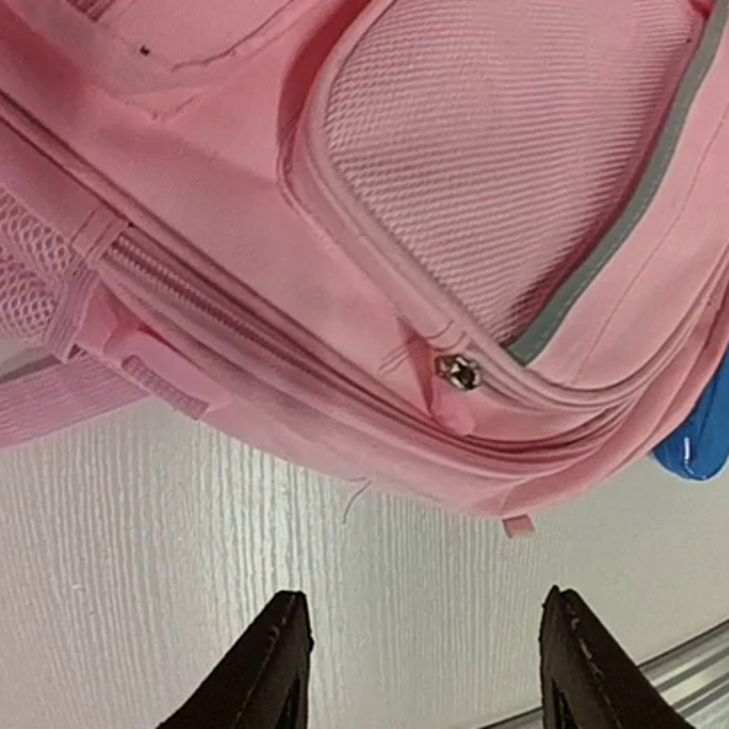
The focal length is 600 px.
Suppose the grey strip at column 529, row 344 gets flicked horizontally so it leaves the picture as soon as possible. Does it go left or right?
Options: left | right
right
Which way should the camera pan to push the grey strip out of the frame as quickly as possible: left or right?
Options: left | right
left
